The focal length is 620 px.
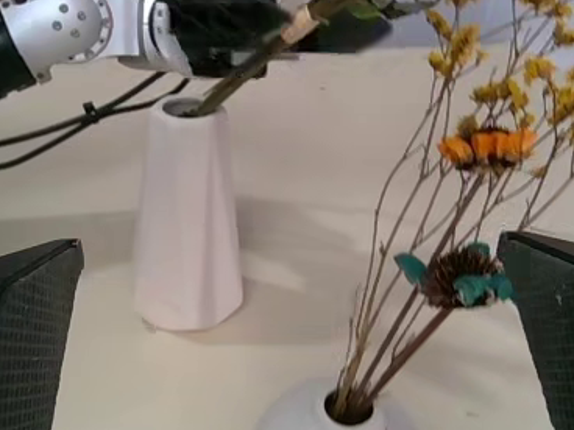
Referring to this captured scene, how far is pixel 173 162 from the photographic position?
1.131ft

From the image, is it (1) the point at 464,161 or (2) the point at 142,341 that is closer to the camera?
(1) the point at 464,161

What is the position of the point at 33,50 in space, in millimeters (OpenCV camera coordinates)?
(-159, -103, 372)

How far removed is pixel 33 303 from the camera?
0.08 metres

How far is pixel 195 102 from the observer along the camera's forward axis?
0.36m

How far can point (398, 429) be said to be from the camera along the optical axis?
0.802 feet

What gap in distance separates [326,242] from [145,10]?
0.23 metres

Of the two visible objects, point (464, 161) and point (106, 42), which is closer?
point (464, 161)

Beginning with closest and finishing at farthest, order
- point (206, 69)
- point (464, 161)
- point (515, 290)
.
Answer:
point (515, 290) → point (464, 161) → point (206, 69)

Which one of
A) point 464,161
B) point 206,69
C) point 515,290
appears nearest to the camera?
point 515,290

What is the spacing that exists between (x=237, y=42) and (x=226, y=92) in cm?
2.9

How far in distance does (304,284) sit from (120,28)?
0.22 meters

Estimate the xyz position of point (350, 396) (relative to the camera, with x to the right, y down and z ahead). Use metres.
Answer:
(0.024, 0.071, 0.246)

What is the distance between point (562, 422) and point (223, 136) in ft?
0.92

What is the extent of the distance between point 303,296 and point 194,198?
134 mm

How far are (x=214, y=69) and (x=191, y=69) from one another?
0.02 meters

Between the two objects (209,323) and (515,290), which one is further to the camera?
(209,323)

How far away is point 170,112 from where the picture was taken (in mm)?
350

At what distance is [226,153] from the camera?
1.167ft

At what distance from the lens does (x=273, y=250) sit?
488 millimetres

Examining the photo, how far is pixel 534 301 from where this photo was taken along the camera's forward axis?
0.10m

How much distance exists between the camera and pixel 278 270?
1.539 feet

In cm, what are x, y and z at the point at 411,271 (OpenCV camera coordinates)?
(4.5, 2.1, 22.9)
